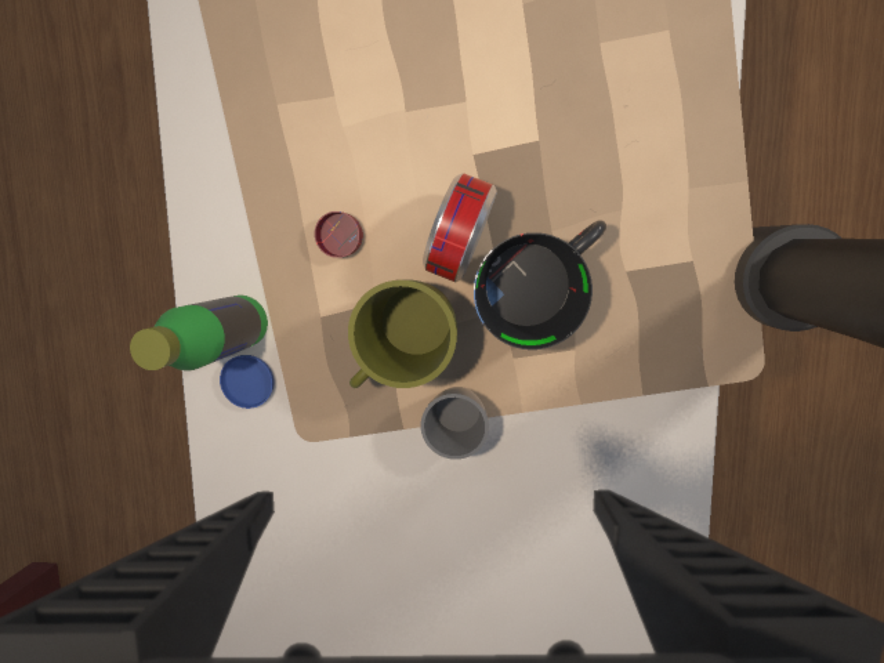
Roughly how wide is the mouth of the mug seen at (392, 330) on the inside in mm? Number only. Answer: 77
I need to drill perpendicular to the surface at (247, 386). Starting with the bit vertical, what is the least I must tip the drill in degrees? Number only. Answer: 0
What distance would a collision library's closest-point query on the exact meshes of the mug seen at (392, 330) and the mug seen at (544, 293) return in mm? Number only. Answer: 19
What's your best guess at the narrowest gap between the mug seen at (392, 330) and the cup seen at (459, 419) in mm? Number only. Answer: 24
